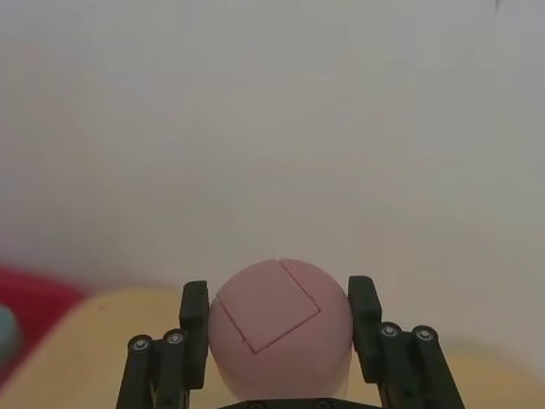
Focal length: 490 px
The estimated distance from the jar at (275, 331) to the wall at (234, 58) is 174 mm.
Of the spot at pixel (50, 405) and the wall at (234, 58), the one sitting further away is the spot at pixel (50, 405).
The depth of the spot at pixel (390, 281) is 334 mm.
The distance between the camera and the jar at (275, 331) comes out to 150 mm.
